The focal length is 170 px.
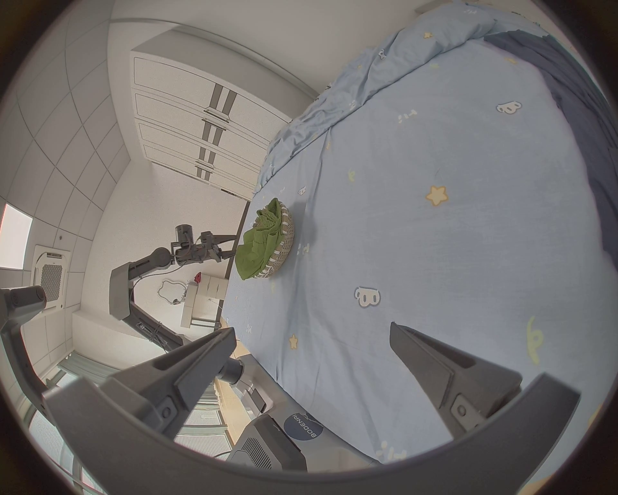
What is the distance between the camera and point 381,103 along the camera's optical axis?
374 mm

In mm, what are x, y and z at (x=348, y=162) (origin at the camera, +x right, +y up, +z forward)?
(109, 233, 419)

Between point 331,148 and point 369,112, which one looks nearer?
point 369,112

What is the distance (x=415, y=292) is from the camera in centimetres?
20.7

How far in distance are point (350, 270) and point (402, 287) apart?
107 millimetres

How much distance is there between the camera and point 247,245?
566 mm

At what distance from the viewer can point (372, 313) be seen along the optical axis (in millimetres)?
250

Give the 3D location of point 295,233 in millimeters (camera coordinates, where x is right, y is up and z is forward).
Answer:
(-41, 47, 522)

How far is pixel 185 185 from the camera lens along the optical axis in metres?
2.752

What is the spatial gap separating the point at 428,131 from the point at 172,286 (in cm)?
385.9

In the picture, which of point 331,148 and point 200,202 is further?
point 200,202

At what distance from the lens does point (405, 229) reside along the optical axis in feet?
0.806

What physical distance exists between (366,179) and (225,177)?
7.006 ft

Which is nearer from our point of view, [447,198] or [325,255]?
[447,198]

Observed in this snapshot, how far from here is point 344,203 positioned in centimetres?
38.5

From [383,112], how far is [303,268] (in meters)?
0.484

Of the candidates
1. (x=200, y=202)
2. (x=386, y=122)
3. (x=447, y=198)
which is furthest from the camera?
(x=200, y=202)

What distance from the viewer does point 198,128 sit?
1.173 metres

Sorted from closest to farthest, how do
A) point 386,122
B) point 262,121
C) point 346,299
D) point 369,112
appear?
point 346,299 < point 386,122 < point 369,112 < point 262,121

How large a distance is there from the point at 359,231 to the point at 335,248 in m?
0.069

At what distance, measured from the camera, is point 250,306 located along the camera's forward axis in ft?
2.148

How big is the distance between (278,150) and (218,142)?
39.17 inches

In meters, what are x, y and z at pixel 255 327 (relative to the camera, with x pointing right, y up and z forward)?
(-0.199, -0.293, 0.566)
